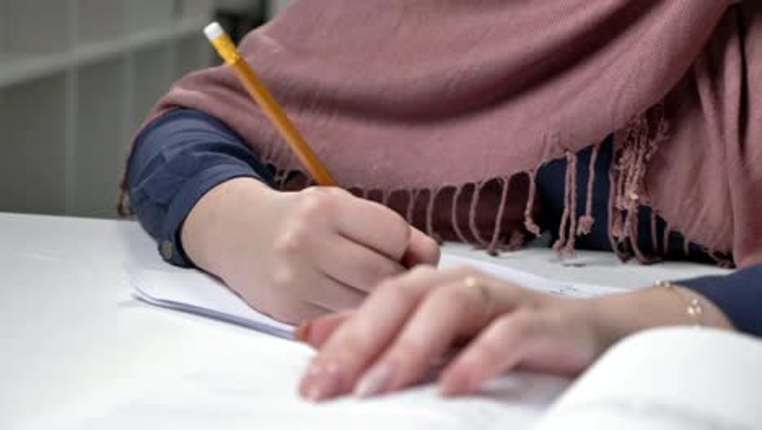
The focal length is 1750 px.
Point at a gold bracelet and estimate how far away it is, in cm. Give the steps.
Pixel: (689, 302)
Edge pixels: (658, 280), (702, 323)
Size in pixels = √((702 − 658)² + (323 − 280)²) = 62 px
Physical size ≈ 3.1 cm
Depth = focal length × physical size / size in pixels = 1750 × 3.1 / 62 = 87.5 cm
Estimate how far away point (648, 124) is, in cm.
119.3
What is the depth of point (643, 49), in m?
1.18
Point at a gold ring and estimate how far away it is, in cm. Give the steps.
Pixel: (482, 293)
Edge pixels: (471, 277), (492, 316)
Size in pixels = √((492 − 471)² + (316 − 277)²) = 44 px
Physical size ≈ 2.0 cm
Depth = focal length × physical size / size in pixels = 1750 × 2.0 / 44 = 79.5 cm
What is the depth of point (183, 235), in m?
1.14
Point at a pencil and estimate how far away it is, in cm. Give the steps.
Pixel: (267, 103)
Edge pixels: (209, 25), (329, 184)
Size in pixels = √((329 − 209)² + (184 − 25)²) = 199 px
Physical size ≈ 11.8 cm
Depth = focal length × physical size / size in pixels = 1750 × 11.8 / 199 = 103.8 cm
